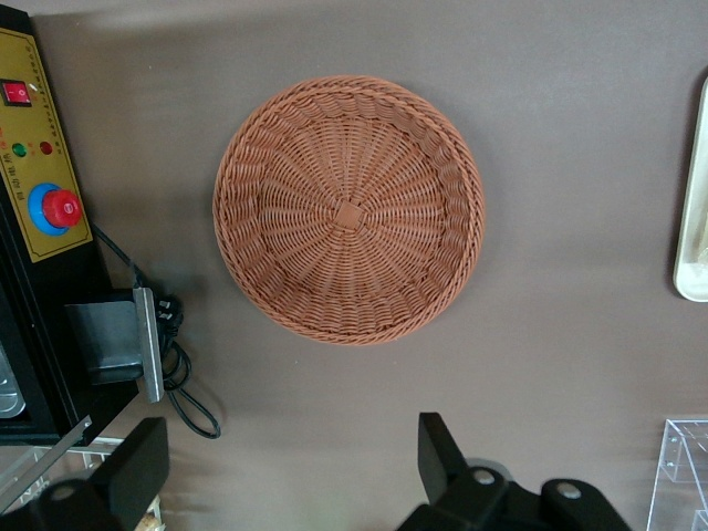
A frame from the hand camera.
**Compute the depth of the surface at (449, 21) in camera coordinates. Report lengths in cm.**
The surface at (449, 21) is at a depth of 43.8 centimeters.

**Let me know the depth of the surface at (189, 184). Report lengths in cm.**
In this image, the depth of the surface at (189, 184) is roughly 51.9 centimeters.

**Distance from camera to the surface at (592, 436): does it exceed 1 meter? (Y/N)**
N

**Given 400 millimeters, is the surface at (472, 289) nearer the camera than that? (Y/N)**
N

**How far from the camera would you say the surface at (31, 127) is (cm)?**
In this image, the depth of the surface at (31, 127) is roughly 45.6 centimeters.

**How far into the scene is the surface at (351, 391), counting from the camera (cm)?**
The depth of the surface at (351, 391) is 59.5 centimeters.

